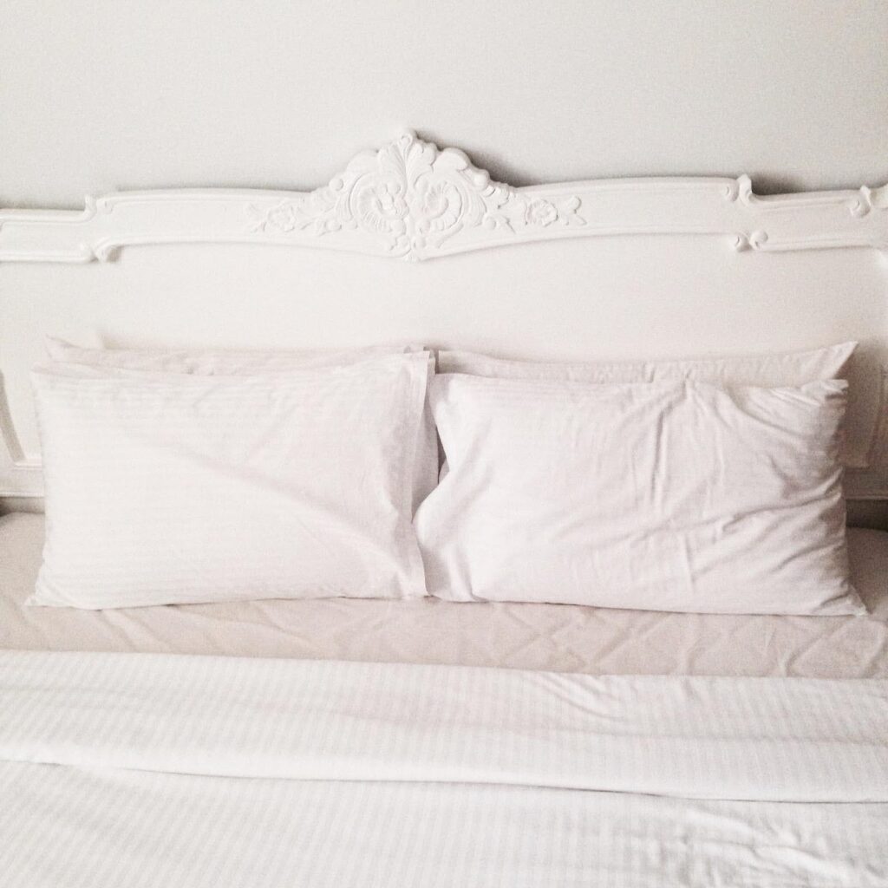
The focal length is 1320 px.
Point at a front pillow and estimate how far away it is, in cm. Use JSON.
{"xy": [639, 495], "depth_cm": 218.0}
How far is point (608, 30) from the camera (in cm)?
219.6
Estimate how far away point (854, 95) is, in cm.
222.1
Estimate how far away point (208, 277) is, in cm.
242.3
